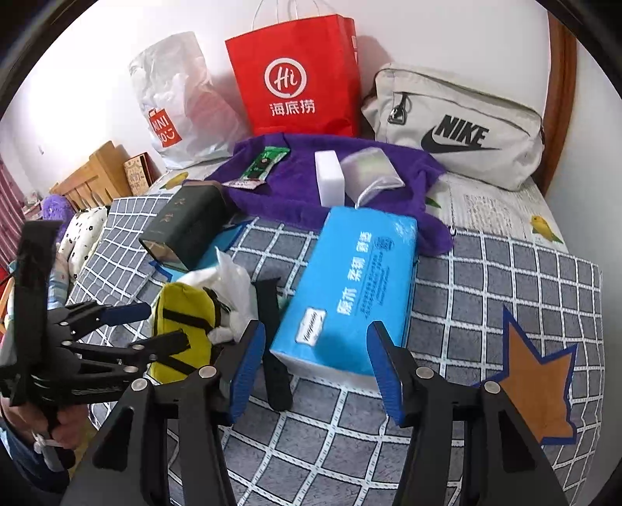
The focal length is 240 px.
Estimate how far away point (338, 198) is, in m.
0.30
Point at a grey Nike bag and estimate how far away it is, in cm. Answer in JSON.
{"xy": [455, 129], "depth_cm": 29.6}
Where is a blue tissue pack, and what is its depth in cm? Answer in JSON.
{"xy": [350, 288], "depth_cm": 17.5}
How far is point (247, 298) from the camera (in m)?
0.22
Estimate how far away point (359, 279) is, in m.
0.18
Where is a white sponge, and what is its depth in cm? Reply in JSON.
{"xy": [329, 179], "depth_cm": 27.6}
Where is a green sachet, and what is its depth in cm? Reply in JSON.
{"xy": [264, 164], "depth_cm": 40.4}
